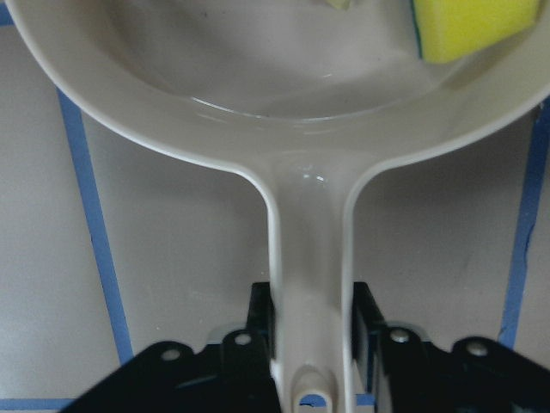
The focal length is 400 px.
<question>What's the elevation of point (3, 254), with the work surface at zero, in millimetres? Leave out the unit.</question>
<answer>0</answer>
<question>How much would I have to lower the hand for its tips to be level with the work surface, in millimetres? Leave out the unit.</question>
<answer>68</answer>
